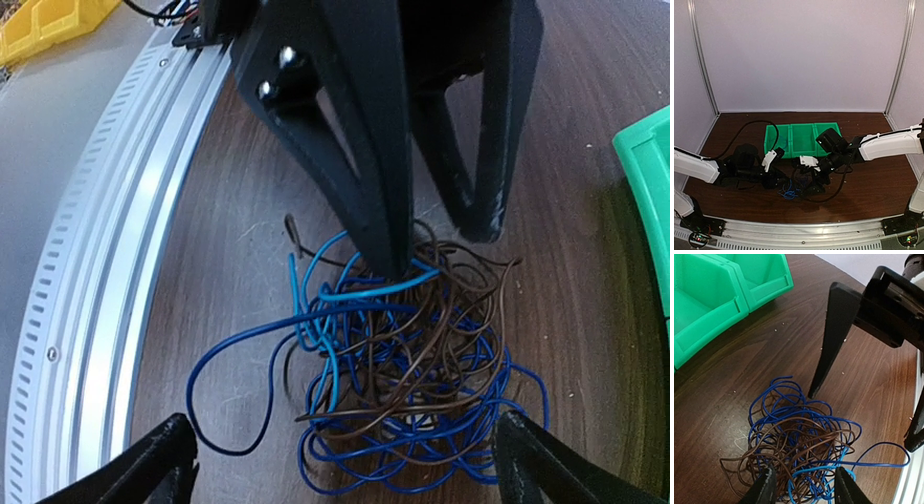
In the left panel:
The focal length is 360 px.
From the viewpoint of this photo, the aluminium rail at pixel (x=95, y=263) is twenty-one centimetres away.
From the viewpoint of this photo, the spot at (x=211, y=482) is fifteen centimetres away.
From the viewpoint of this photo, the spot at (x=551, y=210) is nineteen centimetres away.
